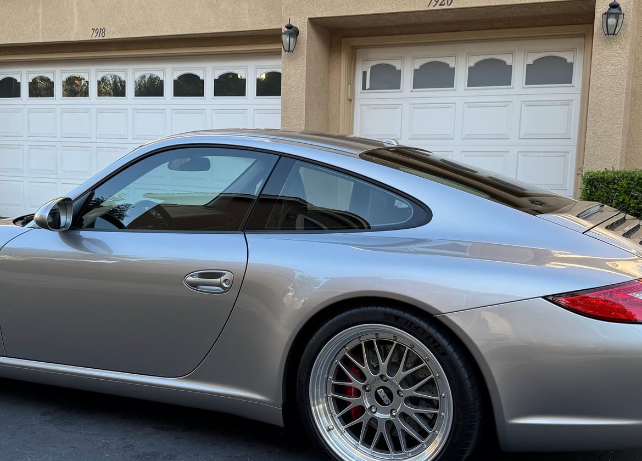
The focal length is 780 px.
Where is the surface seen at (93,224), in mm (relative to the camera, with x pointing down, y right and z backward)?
(-28, -1121, -3786)

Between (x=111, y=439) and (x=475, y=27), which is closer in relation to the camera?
(x=111, y=439)

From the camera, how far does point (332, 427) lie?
3.18 meters

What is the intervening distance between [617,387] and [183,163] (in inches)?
85.3

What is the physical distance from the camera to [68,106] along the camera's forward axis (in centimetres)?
1192

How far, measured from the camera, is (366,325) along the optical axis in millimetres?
3050

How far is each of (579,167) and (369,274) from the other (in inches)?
271

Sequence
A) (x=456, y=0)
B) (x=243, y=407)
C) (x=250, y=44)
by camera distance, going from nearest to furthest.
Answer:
(x=243, y=407)
(x=456, y=0)
(x=250, y=44)

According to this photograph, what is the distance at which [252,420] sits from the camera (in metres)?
3.58

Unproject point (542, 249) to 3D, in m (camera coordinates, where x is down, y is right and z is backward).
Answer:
(0.07, 0.83, -2.94)

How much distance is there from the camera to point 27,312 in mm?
3807

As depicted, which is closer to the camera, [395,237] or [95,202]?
[395,237]

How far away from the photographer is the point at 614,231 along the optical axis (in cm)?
321

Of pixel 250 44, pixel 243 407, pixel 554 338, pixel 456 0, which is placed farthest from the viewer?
pixel 250 44

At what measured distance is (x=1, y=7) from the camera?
38.2 feet

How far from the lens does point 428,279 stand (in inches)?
116

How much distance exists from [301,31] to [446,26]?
1.78 m

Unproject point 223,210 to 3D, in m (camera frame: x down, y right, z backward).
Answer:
(-0.09, -0.45, -3.55)

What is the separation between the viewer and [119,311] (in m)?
3.55

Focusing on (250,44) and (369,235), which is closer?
(369,235)

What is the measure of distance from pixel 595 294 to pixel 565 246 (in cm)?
24

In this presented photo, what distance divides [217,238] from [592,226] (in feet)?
5.20

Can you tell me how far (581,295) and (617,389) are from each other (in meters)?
0.35
